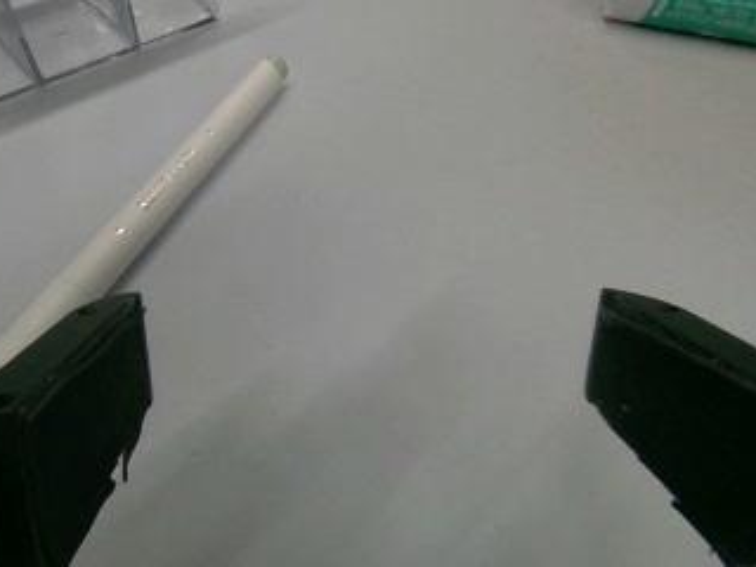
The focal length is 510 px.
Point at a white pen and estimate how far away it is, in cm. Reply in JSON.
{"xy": [142, 209], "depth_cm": 15.4}
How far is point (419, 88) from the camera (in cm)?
20.8
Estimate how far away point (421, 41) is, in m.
0.228
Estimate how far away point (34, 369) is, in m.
0.066
